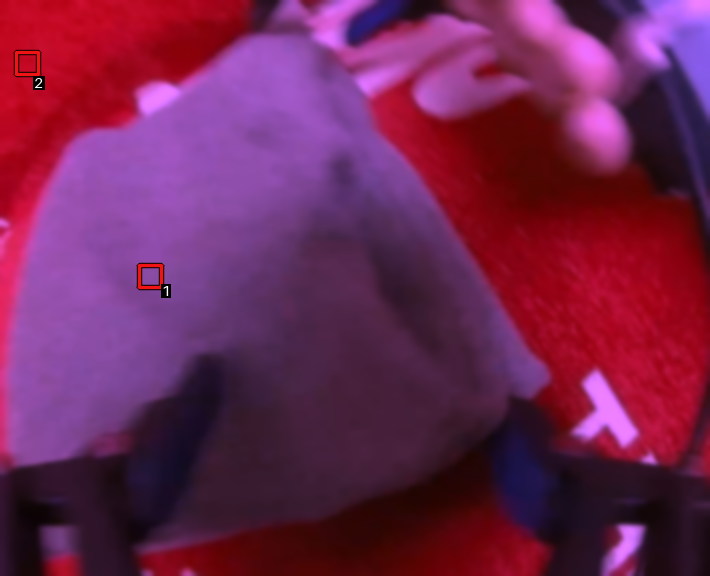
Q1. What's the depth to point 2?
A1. ~25.4 centimetres

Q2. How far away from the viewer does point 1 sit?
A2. ~18.0 centimetres

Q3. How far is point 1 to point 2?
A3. ~28.0 centimetres

